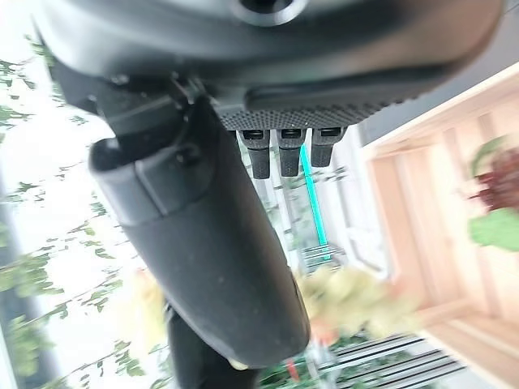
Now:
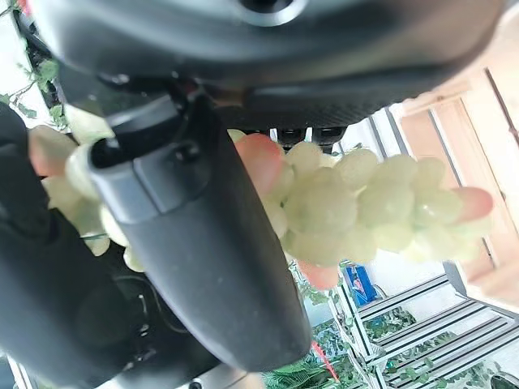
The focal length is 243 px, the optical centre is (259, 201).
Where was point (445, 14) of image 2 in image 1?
on the gripper
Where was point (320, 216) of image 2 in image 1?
hidden
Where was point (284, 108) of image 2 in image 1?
on the gripper
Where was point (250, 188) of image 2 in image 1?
on the gripper
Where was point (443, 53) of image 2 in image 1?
on the gripper
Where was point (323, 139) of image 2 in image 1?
on the gripper
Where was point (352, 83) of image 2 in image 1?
on the gripper
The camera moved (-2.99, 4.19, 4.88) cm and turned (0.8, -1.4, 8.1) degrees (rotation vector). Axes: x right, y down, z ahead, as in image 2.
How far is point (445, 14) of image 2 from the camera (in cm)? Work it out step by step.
Same point in image 1: it moves with the camera, so can't triangulate
Estimated depth ≈ 4.2 cm
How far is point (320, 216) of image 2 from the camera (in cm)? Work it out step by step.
Same point in image 1: hidden, so can't triangulate
Estimated depth ≈ 9.2 cm
